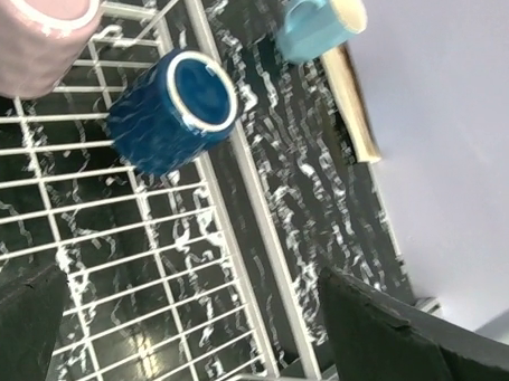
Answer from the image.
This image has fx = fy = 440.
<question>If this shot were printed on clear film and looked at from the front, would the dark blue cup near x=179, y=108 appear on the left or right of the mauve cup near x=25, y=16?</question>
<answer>right</answer>
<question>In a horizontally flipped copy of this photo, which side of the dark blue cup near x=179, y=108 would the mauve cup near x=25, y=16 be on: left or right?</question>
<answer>right</answer>
